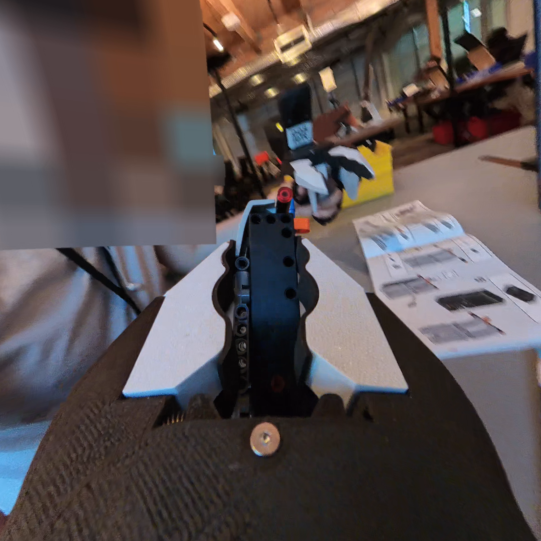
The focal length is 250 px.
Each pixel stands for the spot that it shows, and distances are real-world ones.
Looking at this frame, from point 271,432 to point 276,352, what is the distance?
0.215ft

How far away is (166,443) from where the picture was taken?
0.166ft

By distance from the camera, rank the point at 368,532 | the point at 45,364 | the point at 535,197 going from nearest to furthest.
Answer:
the point at 368,532, the point at 45,364, the point at 535,197

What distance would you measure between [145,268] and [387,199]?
51.6 centimetres

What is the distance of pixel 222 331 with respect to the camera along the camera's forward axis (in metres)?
0.079

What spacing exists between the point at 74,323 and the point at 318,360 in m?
0.349

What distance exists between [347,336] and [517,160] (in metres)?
0.638

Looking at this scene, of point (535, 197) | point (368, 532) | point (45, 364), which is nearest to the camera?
point (368, 532)

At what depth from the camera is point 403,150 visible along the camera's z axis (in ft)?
15.087

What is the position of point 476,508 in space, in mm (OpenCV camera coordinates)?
(35, 41, 44)

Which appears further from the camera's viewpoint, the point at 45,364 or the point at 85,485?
the point at 45,364

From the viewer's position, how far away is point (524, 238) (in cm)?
28.2

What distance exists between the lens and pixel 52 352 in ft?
0.947

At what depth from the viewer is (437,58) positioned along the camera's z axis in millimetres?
4228

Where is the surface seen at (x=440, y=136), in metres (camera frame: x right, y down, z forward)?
(2.646, -2.078, 3.904)

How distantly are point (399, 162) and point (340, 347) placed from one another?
15.500 feet

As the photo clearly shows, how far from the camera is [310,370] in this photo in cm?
7.2

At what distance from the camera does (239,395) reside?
0.112m

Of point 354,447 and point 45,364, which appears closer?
point 354,447

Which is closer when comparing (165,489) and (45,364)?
(165,489)

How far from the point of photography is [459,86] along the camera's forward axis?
2847mm

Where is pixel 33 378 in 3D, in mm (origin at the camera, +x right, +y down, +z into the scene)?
(-257, 118, 277)

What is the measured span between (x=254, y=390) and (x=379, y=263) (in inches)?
10.86
